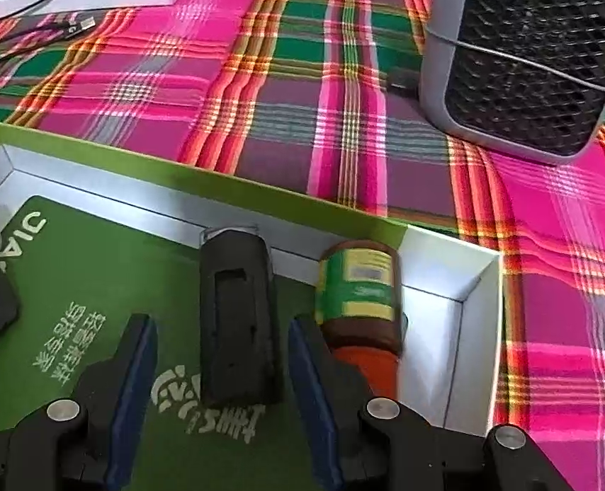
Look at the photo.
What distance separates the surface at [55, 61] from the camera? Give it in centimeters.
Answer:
Approx. 26.9 cm.
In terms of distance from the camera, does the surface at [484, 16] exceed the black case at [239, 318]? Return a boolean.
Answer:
True
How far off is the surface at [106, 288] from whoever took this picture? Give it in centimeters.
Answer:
Approx. 16.3 cm.
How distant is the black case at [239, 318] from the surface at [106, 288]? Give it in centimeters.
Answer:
Approx. 6.2 cm.
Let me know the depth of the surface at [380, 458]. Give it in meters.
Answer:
Approx. 0.075 m.
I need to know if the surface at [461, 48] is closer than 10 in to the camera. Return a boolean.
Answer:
True
